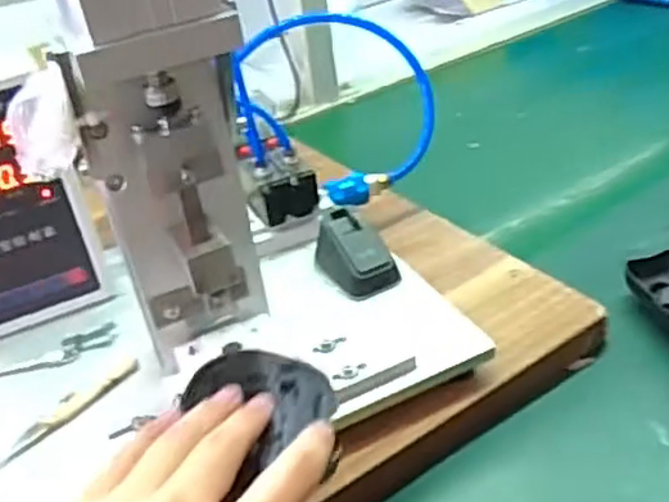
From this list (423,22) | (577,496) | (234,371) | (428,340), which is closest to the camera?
(234,371)

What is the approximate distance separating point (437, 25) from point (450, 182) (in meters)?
0.265

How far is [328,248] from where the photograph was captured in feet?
1.915

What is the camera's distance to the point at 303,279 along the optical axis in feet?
1.911

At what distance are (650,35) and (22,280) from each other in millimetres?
1048

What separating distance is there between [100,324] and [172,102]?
0.230 m

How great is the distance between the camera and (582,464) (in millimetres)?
472

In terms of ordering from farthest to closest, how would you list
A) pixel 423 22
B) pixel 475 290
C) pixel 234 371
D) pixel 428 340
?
pixel 423 22 > pixel 475 290 > pixel 428 340 > pixel 234 371

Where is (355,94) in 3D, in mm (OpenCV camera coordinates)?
(26, -198, 1010)

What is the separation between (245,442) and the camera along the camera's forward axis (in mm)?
336

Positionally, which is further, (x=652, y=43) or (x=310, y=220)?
(x=652, y=43)

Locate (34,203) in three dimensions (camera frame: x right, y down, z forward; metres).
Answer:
(-0.204, -0.032, 0.547)

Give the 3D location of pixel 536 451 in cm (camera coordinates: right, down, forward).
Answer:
(12.2, 12.1, 48.1)

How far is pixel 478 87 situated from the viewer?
1.334m

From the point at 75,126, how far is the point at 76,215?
0.182 m

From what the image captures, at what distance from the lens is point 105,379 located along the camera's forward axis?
1.690 ft

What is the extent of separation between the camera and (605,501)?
453 mm

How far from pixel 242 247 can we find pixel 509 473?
0.206 m

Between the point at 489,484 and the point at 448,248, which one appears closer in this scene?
the point at 489,484

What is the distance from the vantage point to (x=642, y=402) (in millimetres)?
510

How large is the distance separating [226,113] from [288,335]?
156 millimetres

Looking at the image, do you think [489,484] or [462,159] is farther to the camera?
[462,159]

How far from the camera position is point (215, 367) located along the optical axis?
41.7cm
